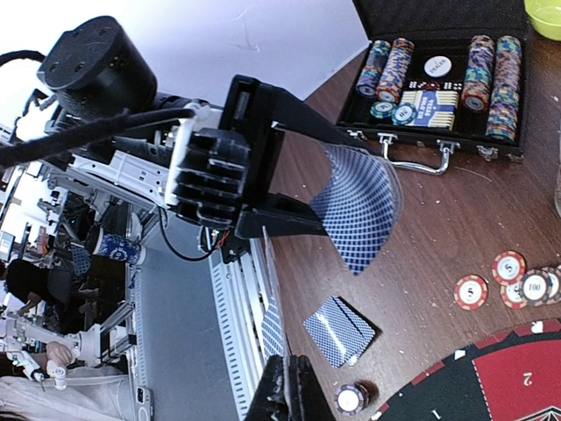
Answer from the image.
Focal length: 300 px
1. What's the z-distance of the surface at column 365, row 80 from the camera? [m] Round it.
0.45
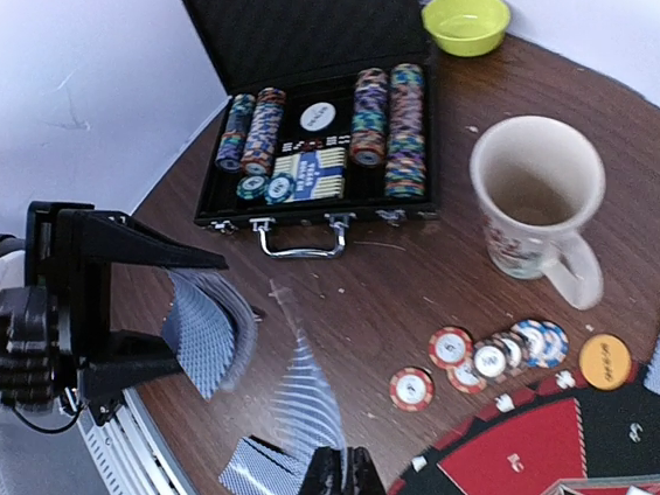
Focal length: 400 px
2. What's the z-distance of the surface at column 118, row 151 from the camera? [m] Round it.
0.58
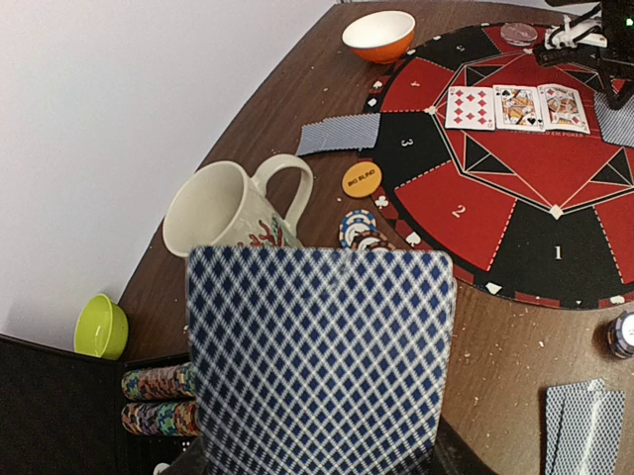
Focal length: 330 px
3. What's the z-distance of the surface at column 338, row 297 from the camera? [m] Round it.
0.07
